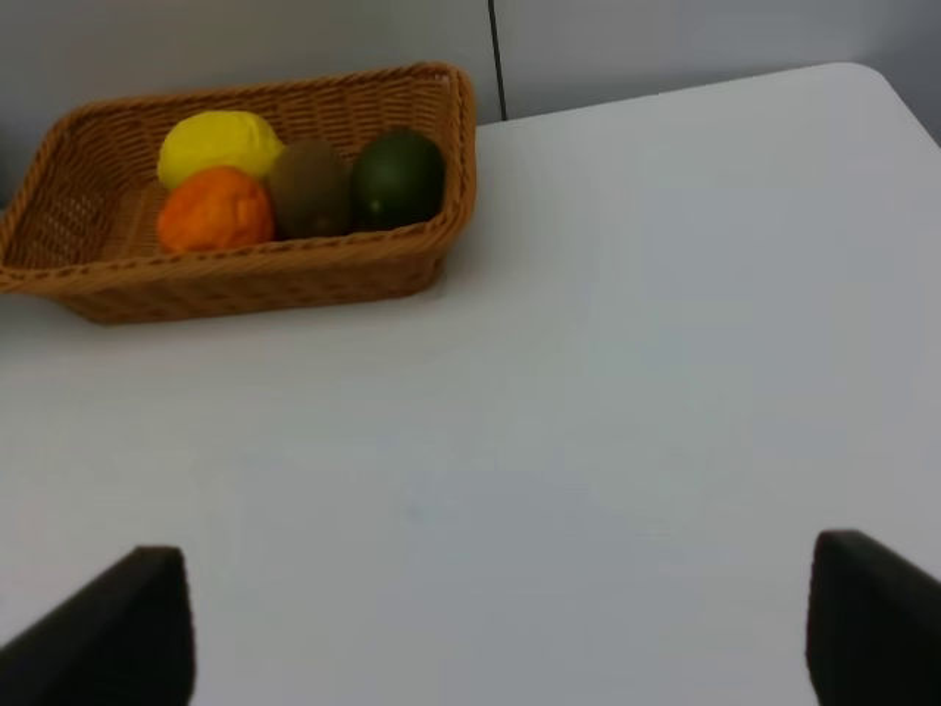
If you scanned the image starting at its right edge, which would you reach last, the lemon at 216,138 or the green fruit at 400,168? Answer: The lemon
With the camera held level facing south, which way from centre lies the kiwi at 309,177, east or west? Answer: East
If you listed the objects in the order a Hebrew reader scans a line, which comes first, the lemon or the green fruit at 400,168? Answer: The green fruit
